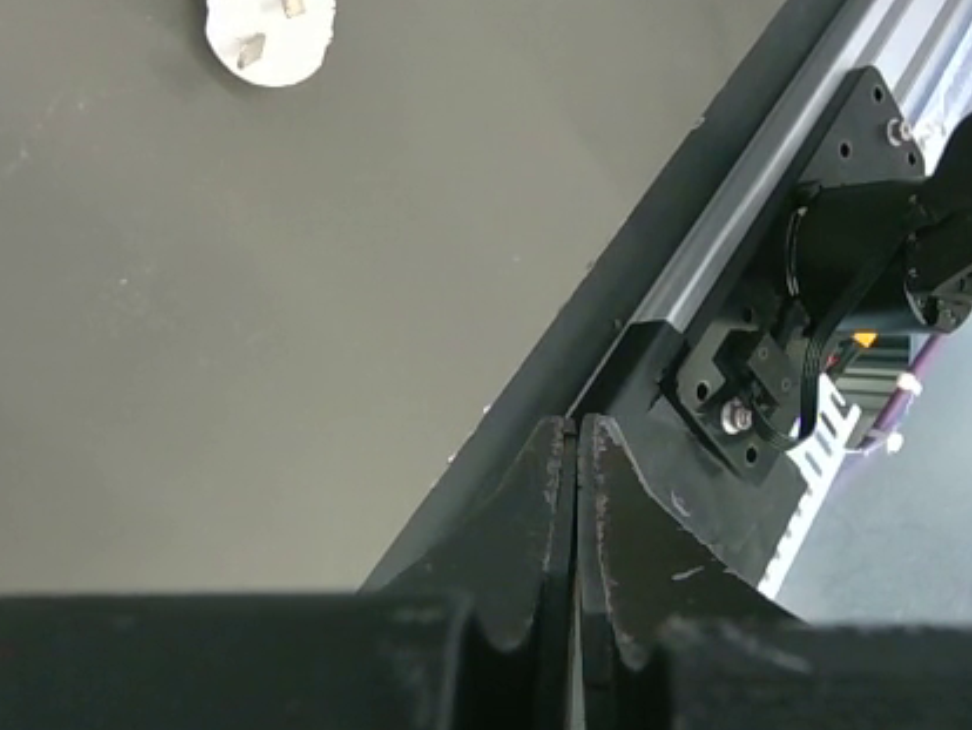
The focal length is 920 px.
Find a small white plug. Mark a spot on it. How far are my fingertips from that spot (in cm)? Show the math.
Where the fingertips would meet: pixel (576, 439), depth ≈ 14.9 cm
Small white plug: pixel (268, 24), depth ≈ 23.3 cm
Forward = object depth - fingertip depth = 23.3 - 14.9 = 8.4 cm
Right of the fingertips ≈ -7.8 cm
Down from the fingertips ≈ -9.5 cm
Distance = √(forward² + right² + down²) = √(8.4² + (-7.8)² + (-9.5)²) = 14.9 cm
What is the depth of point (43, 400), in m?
0.22
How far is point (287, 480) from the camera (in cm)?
25.7
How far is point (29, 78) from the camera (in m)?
0.21
